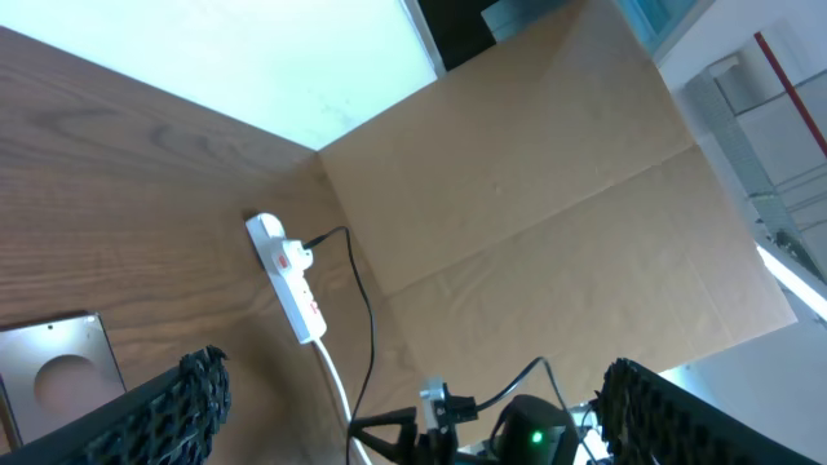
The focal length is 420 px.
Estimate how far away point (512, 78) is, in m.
0.943
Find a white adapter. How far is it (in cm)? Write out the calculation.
Position in the image: (286, 257)
Edges: (266, 213), (322, 334)
Span in the image = √((322 - 266)² + (334 - 213)²) = 133 px
Actual span ≈ 20.5 cm
Distance = focal length × actual span / span in the image = 420 × 20.5 / 133 = 64.7 cm
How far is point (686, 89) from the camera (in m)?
2.902
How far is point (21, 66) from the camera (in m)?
0.409
